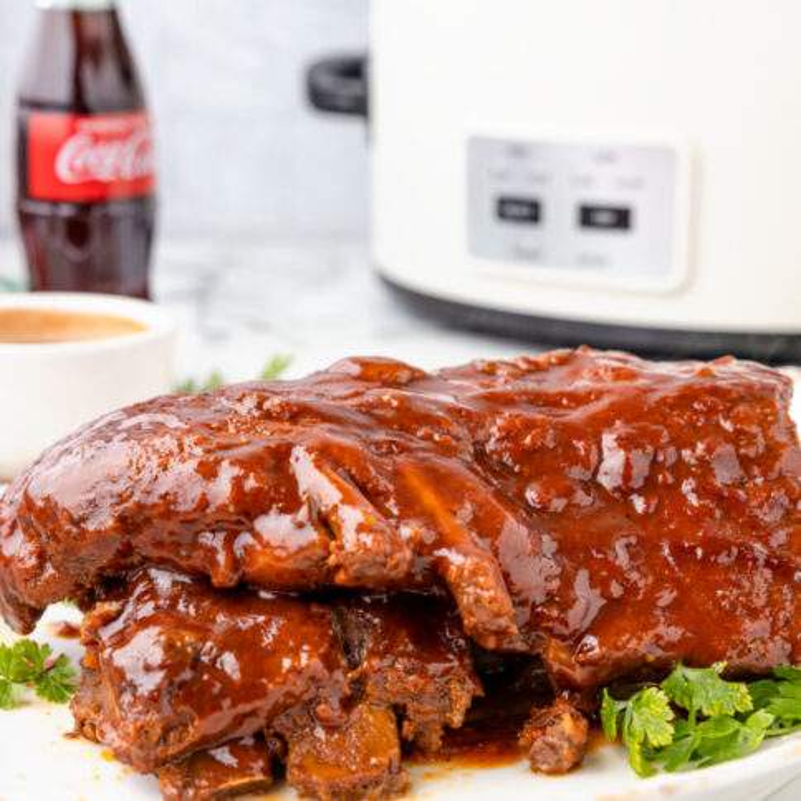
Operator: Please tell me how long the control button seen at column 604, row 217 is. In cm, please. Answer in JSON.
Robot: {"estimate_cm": 2.3}
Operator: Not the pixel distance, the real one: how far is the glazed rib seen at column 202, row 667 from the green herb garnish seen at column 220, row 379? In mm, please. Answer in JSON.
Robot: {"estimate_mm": 362}
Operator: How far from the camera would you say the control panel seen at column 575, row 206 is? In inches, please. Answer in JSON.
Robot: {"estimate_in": 43.3}
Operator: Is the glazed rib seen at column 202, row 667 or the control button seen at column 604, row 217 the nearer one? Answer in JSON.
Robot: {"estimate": "glazed rib"}
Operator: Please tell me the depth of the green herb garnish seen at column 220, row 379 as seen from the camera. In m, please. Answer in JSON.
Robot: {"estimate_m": 1.068}
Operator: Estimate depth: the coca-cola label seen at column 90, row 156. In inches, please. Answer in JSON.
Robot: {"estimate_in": 45.6}
